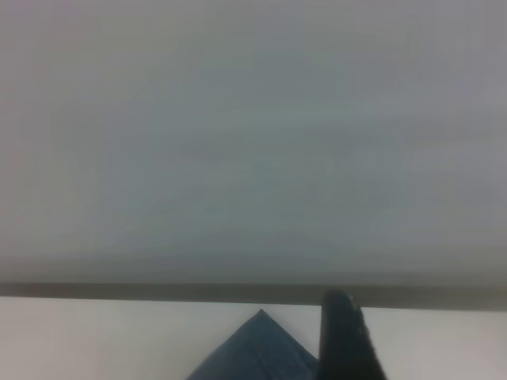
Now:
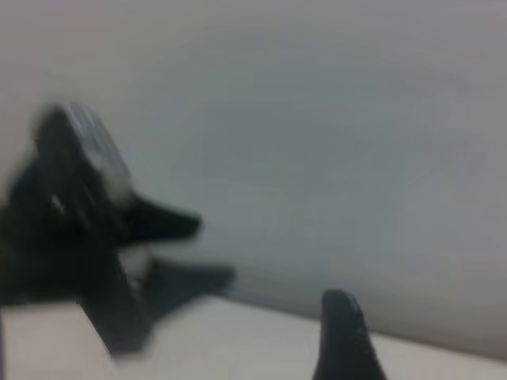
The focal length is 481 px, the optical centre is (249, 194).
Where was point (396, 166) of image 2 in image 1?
[239, 105]
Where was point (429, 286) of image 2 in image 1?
[320, 232]
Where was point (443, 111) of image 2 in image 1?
[274, 20]
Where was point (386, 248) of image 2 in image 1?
[260, 201]
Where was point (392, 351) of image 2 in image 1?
[291, 314]
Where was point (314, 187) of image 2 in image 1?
[149, 147]
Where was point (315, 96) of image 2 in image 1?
[98, 26]
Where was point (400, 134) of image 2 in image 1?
[230, 63]
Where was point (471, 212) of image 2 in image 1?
[345, 144]
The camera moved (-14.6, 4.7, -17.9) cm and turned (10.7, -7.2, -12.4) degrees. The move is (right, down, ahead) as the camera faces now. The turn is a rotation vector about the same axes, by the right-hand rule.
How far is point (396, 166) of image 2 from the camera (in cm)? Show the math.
In image 1: (239, 105)
Lens distortion: small
With the camera's turn undone = (239, 105) rotated by (-10.7, 7.2, 12.4) degrees = (309, 201)
Disparity in x = 309 - 396 = -87 px
Pixels from centre = 309 - 249 = 60 px
Depth = (focal length * move right - pixels from centre * move ahead) / disparity = (481 * (-14.6) - 60 * (-17.9)) / (-87) = (-7022.6 - (-1074)) / (-87) = -5948.6 / (-87) = 68.4 cm
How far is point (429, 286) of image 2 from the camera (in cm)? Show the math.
In image 1: (320, 232)
Lens distortion: small
With the camera's turn undone = (320, 232) rotated by (-10.7, 7.2, 12.4) degrees = (366, 349)
Disparity in x = 366 - 429 = -63 px
Pixels from centre = 366 - 249 = 117 px
Depth = (focal length * move right - pixels from centre * move ahead) / disparity = (481 * (-14.6) - 117 * (-17.9)) / (-63) = (-7022.6 - (-2094.3)) / (-63) = -4928.3 / (-63) = 78.2 cm
